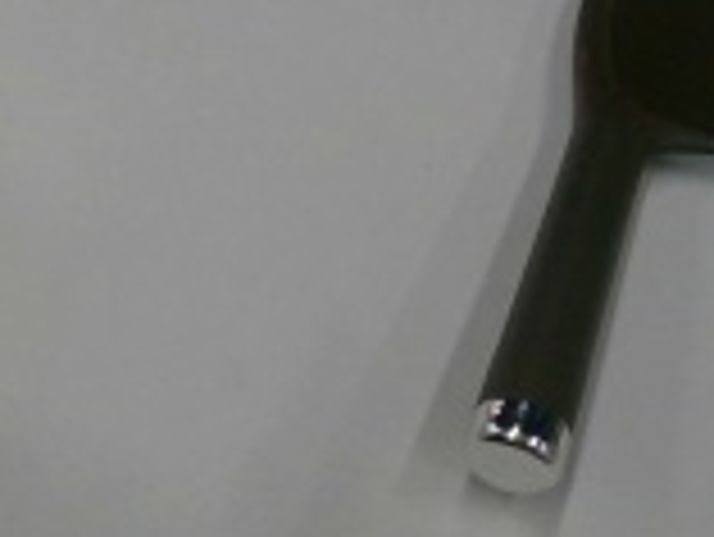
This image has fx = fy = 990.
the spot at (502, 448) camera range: 19.3 cm
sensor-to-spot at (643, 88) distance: 27.6 cm
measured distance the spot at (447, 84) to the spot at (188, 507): 14.7 cm
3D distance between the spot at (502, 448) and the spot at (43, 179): 13.8 cm
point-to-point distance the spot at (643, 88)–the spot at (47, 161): 15.9 cm
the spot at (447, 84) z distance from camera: 28.8 cm
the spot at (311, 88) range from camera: 28.3 cm
